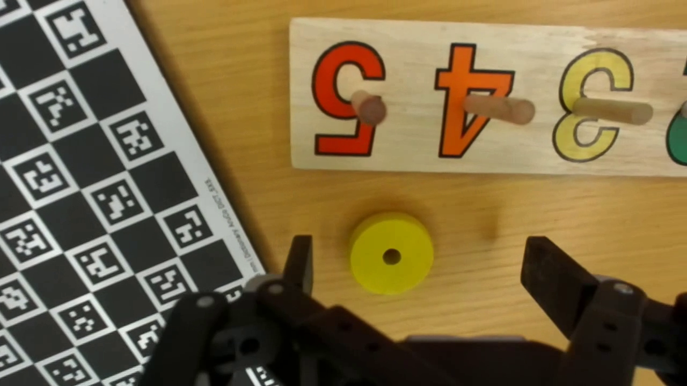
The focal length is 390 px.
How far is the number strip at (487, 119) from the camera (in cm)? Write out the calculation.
Real size ~ 5.4 cm
Edge pixels: (486, 173), (490, 24)
Size in pixels = sqrt((490 - 486)**2 + (173 - 24)**2) = 149 px
Depth = focal length * real size / size in pixels = 390 * 5.4 / 149 = 14.1 cm
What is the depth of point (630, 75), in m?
0.143
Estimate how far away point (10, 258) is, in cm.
15.8
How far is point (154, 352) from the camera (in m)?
0.089
